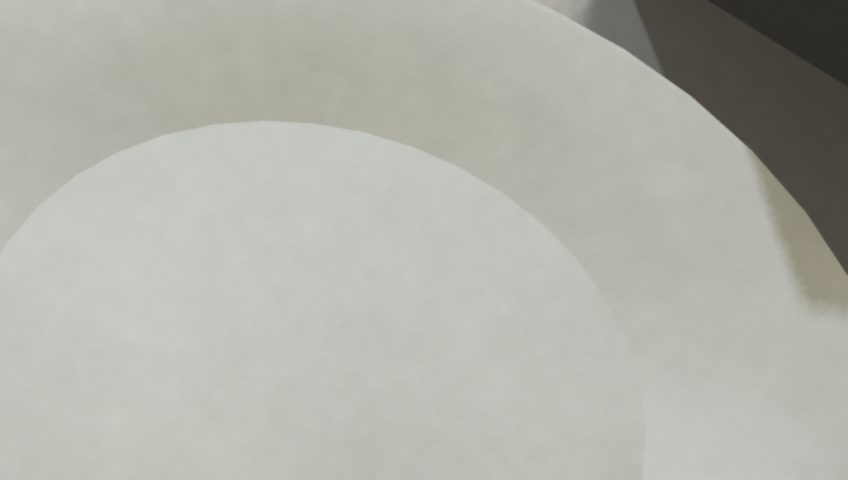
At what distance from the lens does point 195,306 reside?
0.983ft

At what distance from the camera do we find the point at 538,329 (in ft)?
1.044

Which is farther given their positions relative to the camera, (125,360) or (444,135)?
(444,135)

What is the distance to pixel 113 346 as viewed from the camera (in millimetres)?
288

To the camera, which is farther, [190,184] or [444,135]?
[444,135]

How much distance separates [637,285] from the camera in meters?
0.332

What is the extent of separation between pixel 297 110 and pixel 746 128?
0.132 metres

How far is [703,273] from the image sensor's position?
332 mm

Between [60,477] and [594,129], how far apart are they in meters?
0.163

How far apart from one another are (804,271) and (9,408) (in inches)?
7.23

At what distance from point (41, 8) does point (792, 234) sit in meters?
0.189

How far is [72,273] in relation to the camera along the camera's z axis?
298 millimetres

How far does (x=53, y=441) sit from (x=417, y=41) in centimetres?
14.8

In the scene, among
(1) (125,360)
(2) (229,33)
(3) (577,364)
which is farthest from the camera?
(2) (229,33)

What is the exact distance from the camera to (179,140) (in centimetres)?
33.1

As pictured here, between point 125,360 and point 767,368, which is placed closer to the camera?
point 125,360

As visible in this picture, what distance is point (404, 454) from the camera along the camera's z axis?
28.7 cm

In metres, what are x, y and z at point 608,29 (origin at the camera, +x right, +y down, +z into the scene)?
(0.054, -0.062, 0.409)

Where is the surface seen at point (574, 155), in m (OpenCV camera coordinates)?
(0.038, -0.021, 0.352)

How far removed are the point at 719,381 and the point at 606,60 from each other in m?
0.097

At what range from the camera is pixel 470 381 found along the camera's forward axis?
0.304 meters

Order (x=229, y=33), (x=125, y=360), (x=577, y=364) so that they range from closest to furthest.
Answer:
(x=125, y=360)
(x=577, y=364)
(x=229, y=33)

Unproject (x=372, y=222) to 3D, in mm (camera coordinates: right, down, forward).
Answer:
(-12, -4, 328)
